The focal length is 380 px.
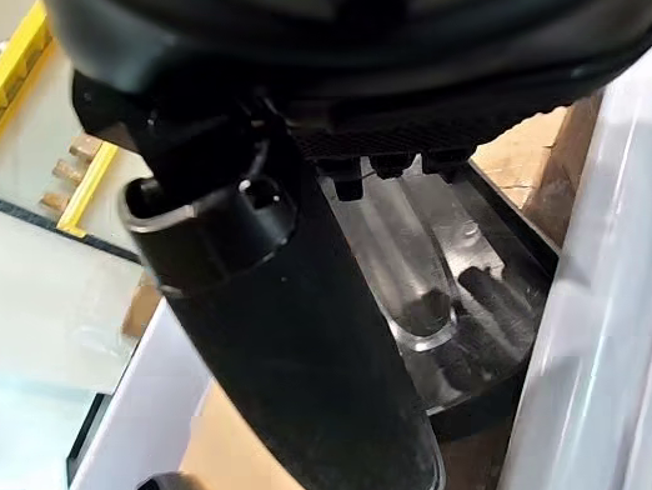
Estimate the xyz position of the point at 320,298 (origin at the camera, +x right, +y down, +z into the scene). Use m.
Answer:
(-0.001, 0.010, 0.068)

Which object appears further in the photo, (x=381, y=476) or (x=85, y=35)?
(x=381, y=476)

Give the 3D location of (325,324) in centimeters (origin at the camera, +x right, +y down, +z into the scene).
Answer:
(0.0, 1.4, 6.9)

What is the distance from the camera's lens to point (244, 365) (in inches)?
2.72

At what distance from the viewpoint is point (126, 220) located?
0.06 metres

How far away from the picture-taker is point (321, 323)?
68mm

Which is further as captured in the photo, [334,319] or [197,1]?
[334,319]

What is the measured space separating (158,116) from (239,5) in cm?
2.3

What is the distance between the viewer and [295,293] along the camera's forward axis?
0.07 m

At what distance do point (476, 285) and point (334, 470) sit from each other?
115 mm

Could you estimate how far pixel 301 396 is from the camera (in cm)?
7.2

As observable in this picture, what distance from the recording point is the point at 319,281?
0.07m

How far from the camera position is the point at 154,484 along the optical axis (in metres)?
0.32

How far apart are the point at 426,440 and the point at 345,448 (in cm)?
2.1

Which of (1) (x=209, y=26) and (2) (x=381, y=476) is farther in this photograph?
(2) (x=381, y=476)

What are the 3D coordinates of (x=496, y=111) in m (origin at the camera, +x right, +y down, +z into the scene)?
(0.028, -0.022, 0.060)

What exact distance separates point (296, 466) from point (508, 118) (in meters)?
0.08

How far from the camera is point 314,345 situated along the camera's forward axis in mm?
69

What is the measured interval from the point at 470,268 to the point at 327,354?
0.409 feet

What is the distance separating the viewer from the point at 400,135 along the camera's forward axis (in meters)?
0.07

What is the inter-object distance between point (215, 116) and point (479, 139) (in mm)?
47
